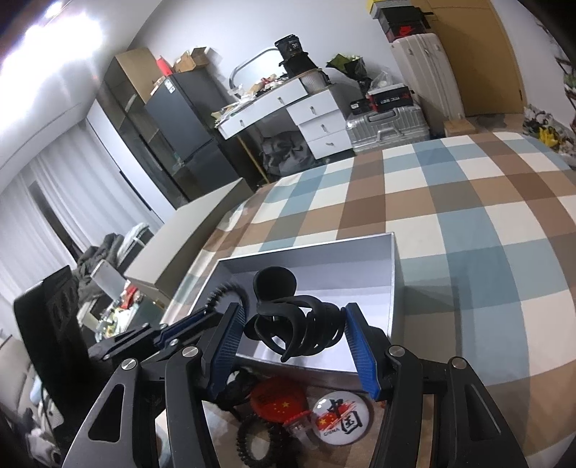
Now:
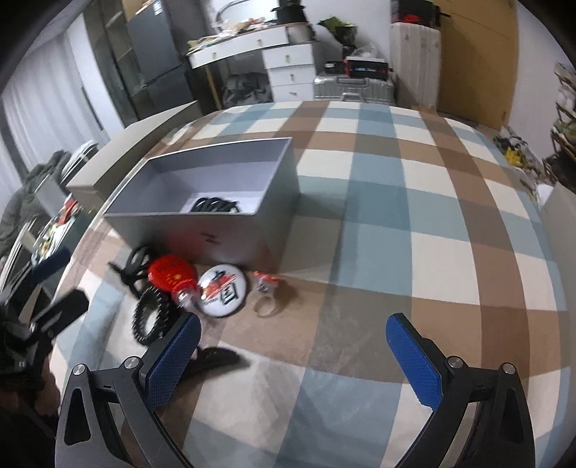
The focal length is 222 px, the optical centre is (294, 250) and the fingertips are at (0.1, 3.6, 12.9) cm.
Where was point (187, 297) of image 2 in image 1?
[302, 430]
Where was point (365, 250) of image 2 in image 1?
[485, 340]
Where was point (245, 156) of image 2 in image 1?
[342, 256]
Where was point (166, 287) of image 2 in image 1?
[275, 418]
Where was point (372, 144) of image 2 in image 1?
[449, 196]
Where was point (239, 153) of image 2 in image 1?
[334, 254]
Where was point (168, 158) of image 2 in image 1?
[244, 260]
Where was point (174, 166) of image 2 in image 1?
[252, 267]
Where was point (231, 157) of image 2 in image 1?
[324, 258]
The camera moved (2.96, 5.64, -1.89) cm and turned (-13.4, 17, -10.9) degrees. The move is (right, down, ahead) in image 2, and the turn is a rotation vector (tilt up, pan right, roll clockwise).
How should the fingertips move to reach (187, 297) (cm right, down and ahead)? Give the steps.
Same point in image 1: (302, 430)
Lens distortion: too large to triangulate
Depth by eye ≈ 15.0 cm
Right of the camera ≈ -8.1 cm
Down from the camera ≈ 3.5 cm
Offset = (right, down, depth) - fingertips = (-8.1, 3.5, 15.0) - (0.1, 3.6, 12.9) = (-8.2, -0.1, 2.1) cm
Is that point where the fingertips would close? no
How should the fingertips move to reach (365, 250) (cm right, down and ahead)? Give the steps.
Same point in image 1: (485, 340)
Lens distortion: too large to triangulate
Depth by eye ≈ 17.3 cm
Right of the camera ≈ 5.7 cm
Down from the camera ≈ 0.0 cm
Offset = (right, down, depth) - fingertips = (5.7, 0.0, 17.3) - (0.1, 3.6, 12.9) = (5.6, -3.6, 4.4) cm
Is that point where the fingertips would close? no
